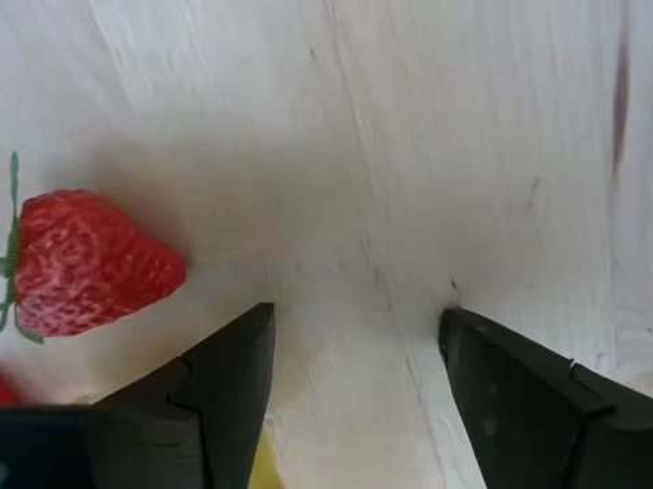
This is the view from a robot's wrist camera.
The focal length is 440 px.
further back: the point at (89, 424) or the point at (427, 106) - the point at (427, 106)
further back: the strawberry @ (89, 265) or the point at (132, 342) - the point at (132, 342)
further back: the point at (351, 375) or the point at (102, 315) - the point at (351, 375)
the point at (399, 171) camera depth - 9.3 cm
the point at (434, 262) depth - 9.9 cm
line length the strawberry @ (89, 265) to the point at (434, 262) - 7.1 cm
